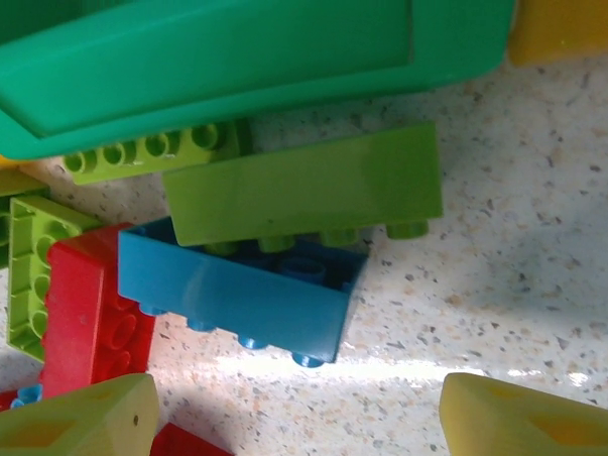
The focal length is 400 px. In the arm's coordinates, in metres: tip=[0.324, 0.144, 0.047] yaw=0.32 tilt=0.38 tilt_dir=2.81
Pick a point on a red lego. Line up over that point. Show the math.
Red lego: at (89, 313)
Going straight down, the gripper lands at: (308, 372)
Gap right in the image ≈ -0.065 m
Gap up in the image ≈ 0.009 m
Image right, in the arm's axes = (cos(yaw), sin(yaw)) = (cos(0.32), sin(0.32)) = (0.949, 0.315)
Image up, in the arm's axes = (-sin(yaw), cos(yaw)) = (-0.315, 0.949)
Move = gap right · image right + gap up · image up = -0.065 · (0.949, 0.315) + 0.009 · (-0.315, 0.949) = (-0.065, -0.012) m
Goal = tip + move = (0.324, 0.144) + (-0.065, -0.012) = (0.259, 0.132) m
Distance to move = √((-0.065)² + (-0.012)²) = 0.066 m
Lined up already (within 0.02 m)? 0.066 ≥ 0.02, so no
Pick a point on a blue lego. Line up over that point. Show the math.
Blue lego: at (240, 288)
Going straight down, the gripper lands at: (308, 372)
Gap right in the image ≈ -0.016 m
Gap up in the image ≈ 0.022 m
Image right, in the arm's axes = (cos(yaw), sin(yaw)) = (cos(0.32), sin(0.32)) = (0.949, 0.315)
Image up, in the arm's axes = (-sin(yaw), cos(yaw)) = (-0.315, 0.949)
Move = gap right · image right + gap up · image up = -0.016 · (0.949, 0.315) + 0.022 · (-0.315, 0.949) = (-0.022, 0.016) m
Goal = tip + move = (0.324, 0.144) + (-0.022, 0.016) = (0.302, 0.160) m
Distance to move = √((-0.022)² + 0.016²) = 0.027 m
Lined up already (within 0.02 m)? 0.027 ≥ 0.02, so no
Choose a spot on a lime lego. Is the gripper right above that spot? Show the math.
Lime lego: at (306, 187)
Going straight down, the gripper lands at: (308, 372)
Gap right in the image ≈ 0.001 m
Gap up in the image ≈ 0.047 m
Image right, in the arm's axes = (cos(yaw), sin(yaw)) = (cos(0.32), sin(0.32)) = (0.949, 0.315)
Image up, in the arm's axes = (-sin(yaw), cos(yaw)) = (-0.315, 0.949)
Move = gap right · image right + gap up · image up = 0.001 · (0.949, 0.315) + 0.047 · (-0.315, 0.949) = (-0.014, 0.045) m
Goal = tip + move = (0.324, 0.144) + (-0.014, 0.045) = (0.310, 0.189) m
Distance to move = √((-0.014)² + 0.045²) = 0.047 m
Lined up (within 0.02 m)? 0.047 ≥ 0.02, so no
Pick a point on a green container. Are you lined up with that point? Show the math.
Green container: at (220, 61)
Going straight down, the gripper lands at: (308, 372)
Gap right in the image ≈ -0.013 m
Gap up in the image ≈ 0.072 m
Image right, in the arm's axes = (cos(yaw), sin(yaw)) = (cos(0.32), sin(0.32)) = (0.949, 0.315)
Image up, in the arm's axes = (-sin(yaw), cos(yaw)) = (-0.315, 0.949)
Move = gap right · image right + gap up · image up = -0.013 · (0.949, 0.315) + 0.072 · (-0.315, 0.949) = (-0.035, 0.064) m
Goal = tip + move = (0.324, 0.144) + (-0.035, 0.064) = (0.289, 0.208) m
Distance to move = √((-0.035)² + 0.064²) = 0.073 m
Lined up (within 0.02 m)? 0.073 ≥ 0.02, so no
